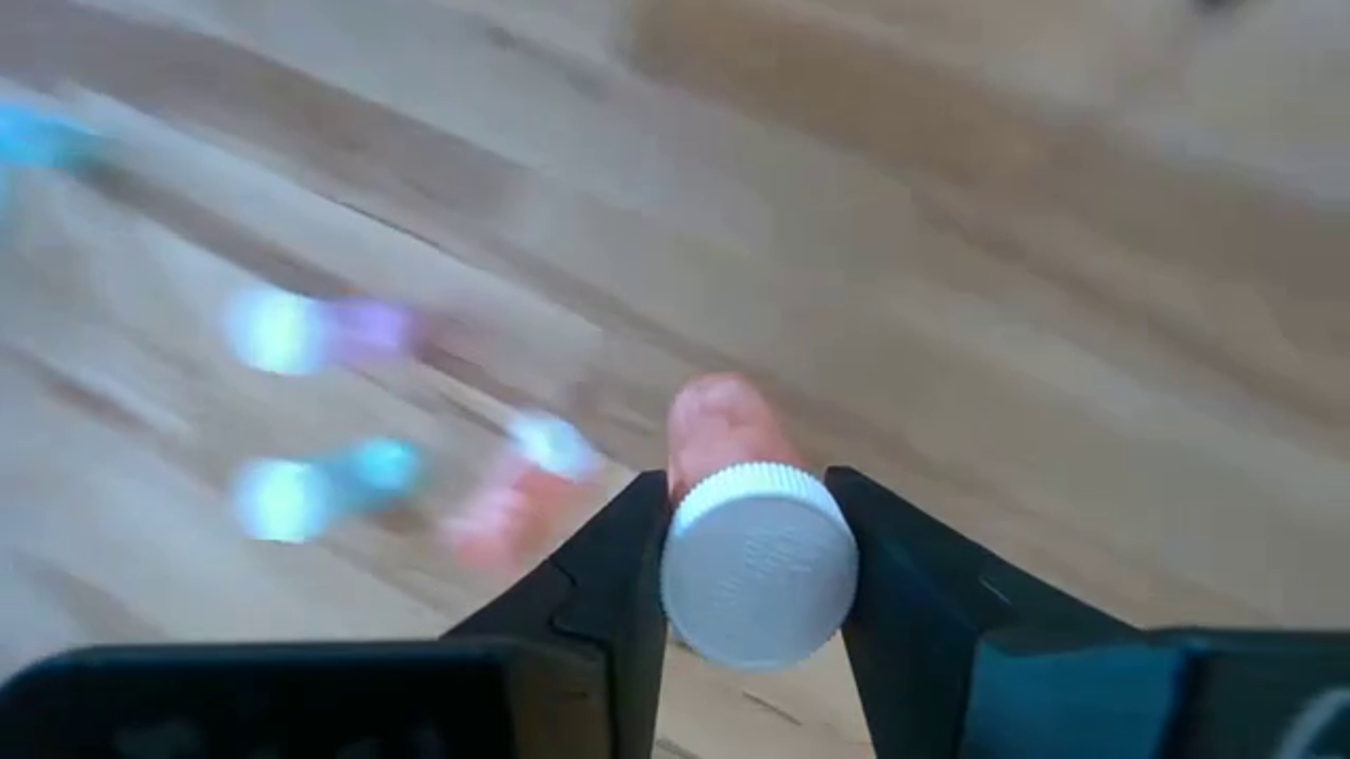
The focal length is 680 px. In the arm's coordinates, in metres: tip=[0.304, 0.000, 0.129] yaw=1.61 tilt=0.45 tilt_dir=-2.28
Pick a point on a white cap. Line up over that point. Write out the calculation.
White cap: at (762, 549)
Spot straight below the gripper: (755, 495)
Gap right in the image ≈ 0.006 m
Gap up in the image ≈ -0.001 m
Image right, in the arm's axes = (cos(yaw), sin(yaw)) = (cos(1.61), sin(1.61)) = (-0.039, 0.999)
Image up, in the arm's axes = (-sin(yaw), cos(yaw)) = (-0.999, -0.039)
Move = gap right × image right + gap up × image up = 0.006 × (-0.039, 0.999) + (-0.001) × (-0.999, -0.039) = (0.001, 0.006) m
Goal = tip + move = (0.304, 0.000) + (0.001, 0.006) = (0.305, 0.006) m
Length of the move = √(0.001² + 0.006²) = 0.006 m
Lined up before the move (within 0.02 m)? 0.006 < 0.02, so yes
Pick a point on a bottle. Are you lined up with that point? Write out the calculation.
Bottle: at (536, 483)
Spot straight below the gripper: (755, 495)
Gap right in the image ≈ -0.117 m
Gap up in the image ≈ -0.030 m
Image right, in the arm's axes = (cos(yaw), sin(yaw)) = (cos(1.61), sin(1.61)) = (-0.039, 0.999)
Image up, in the arm's axes = (-sin(yaw), cos(yaw)) = (-0.999, -0.039)
Move = gap right × image right + gap up × image up = -0.117 × (-0.039, 0.999) + (-0.030) × (-0.999, -0.039) = (0.035, -0.116) m
Goal = tip + move = (0.304, 0.000) + (0.035, -0.116) = (0.339, -0.116) m
Length of the move = √(0.035² + (-0.116)²) = 0.121 m
Lined up (within 0.02 m)? 0.121 ≥ 0.02, so no
